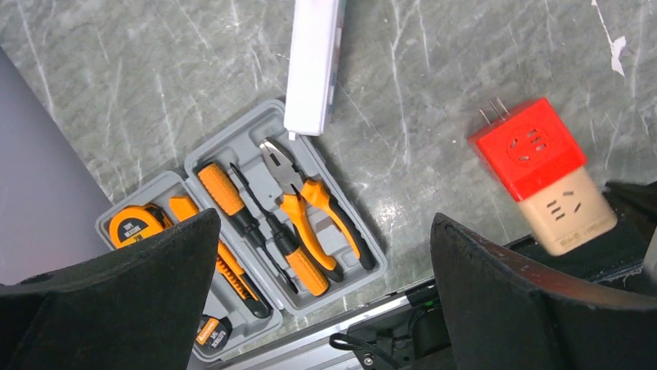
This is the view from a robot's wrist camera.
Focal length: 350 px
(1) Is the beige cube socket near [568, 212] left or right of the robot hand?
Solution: right
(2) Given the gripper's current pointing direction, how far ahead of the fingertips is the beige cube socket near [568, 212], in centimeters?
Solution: 7.2 cm
